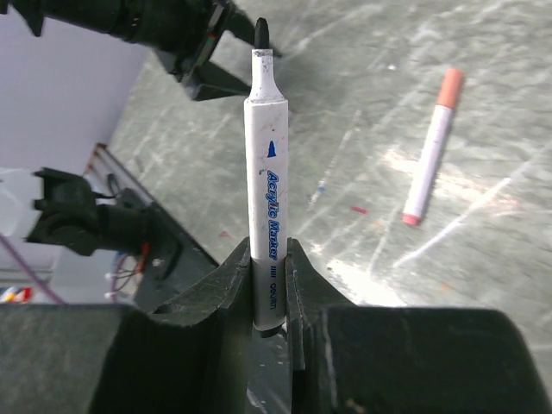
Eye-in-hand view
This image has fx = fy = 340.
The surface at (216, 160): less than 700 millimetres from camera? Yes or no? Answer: Yes
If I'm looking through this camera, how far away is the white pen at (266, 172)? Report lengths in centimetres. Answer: Roughly 10.3 centimetres
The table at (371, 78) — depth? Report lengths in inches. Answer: Roughly 12.2 inches
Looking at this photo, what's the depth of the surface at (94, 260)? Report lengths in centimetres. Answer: Roughly 58.4 centimetres
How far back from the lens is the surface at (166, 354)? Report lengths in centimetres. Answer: Roughly 4.5 centimetres
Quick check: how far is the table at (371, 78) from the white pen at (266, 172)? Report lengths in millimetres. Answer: Roughly 248 millimetres
